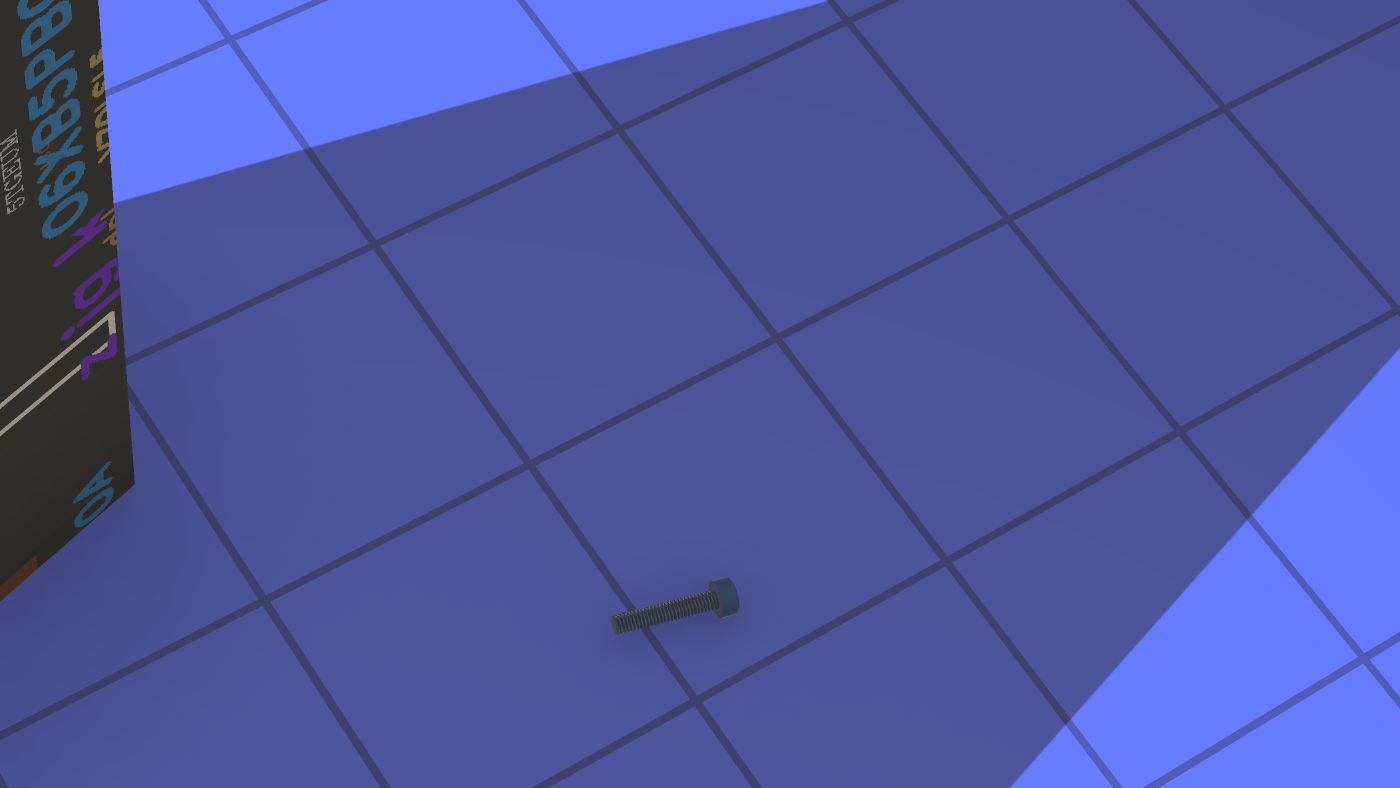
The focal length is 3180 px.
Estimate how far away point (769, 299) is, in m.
0.495
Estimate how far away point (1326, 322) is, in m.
0.505
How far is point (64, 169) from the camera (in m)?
0.387
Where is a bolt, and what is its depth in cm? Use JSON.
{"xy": [680, 608], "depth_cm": 46.1}
